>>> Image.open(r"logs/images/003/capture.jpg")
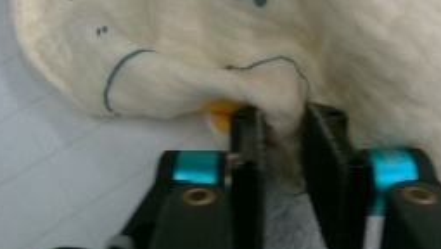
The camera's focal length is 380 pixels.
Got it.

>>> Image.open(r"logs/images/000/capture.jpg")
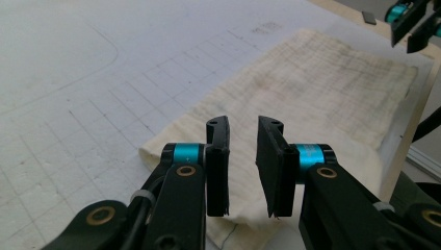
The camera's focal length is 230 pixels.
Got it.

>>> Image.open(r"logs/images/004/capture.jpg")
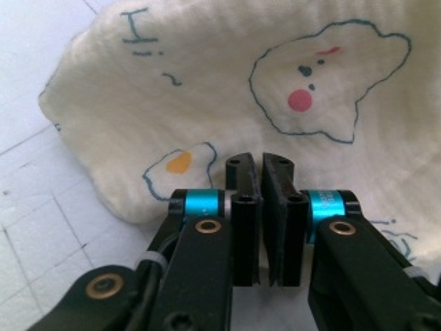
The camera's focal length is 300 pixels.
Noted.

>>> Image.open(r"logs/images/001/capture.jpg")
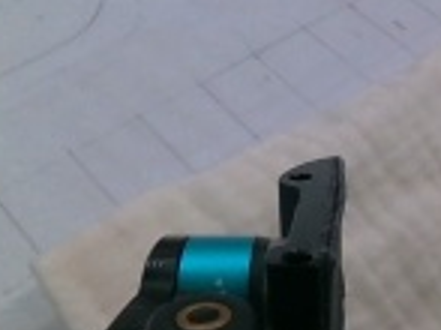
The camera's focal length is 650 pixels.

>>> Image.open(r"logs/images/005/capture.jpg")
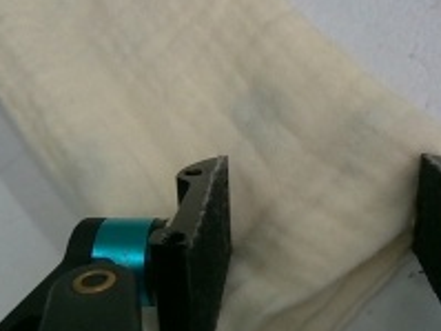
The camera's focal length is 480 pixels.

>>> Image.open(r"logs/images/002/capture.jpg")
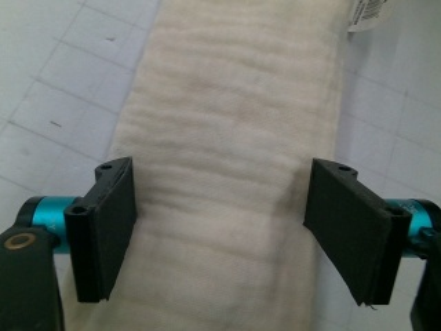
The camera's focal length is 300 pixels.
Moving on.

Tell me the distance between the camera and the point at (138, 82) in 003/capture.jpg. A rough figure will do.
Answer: About 9 cm from the camera.
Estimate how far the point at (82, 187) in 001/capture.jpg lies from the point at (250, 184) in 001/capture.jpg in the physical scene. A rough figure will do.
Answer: It's about 4 cm.
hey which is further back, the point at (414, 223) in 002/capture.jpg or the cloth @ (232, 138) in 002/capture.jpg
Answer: Looks like the cloth @ (232, 138) in 002/capture.jpg.
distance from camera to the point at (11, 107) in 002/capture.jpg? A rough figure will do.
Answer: Roughly 11 cm.
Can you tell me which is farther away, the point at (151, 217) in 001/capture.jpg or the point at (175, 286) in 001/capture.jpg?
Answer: Probably the point at (151, 217) in 001/capture.jpg.
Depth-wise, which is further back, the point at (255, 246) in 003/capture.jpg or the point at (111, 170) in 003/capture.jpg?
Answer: Farther: the point at (111, 170) in 003/capture.jpg
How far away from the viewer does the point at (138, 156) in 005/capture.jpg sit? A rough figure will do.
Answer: About 12 cm from the camera.
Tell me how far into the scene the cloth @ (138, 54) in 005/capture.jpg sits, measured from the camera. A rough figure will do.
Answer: That's 15 cm.
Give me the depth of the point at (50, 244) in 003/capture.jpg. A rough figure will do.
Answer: Around 10 cm.
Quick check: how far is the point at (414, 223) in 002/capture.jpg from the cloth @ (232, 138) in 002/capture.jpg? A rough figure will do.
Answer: Straight line: 6 cm.
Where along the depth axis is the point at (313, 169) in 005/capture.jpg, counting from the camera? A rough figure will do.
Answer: It's 11 cm away.
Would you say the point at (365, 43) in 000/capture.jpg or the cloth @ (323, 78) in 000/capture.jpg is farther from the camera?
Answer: Looks like the point at (365, 43) in 000/capture.jpg.
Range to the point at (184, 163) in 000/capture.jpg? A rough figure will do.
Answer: 7 cm.
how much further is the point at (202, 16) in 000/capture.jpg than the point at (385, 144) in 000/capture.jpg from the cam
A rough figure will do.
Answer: The gap is 11 cm.
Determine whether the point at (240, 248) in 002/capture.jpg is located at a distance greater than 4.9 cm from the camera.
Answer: yes
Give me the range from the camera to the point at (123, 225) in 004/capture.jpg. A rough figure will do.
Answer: About 10 cm.
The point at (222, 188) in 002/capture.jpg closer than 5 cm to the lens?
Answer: no
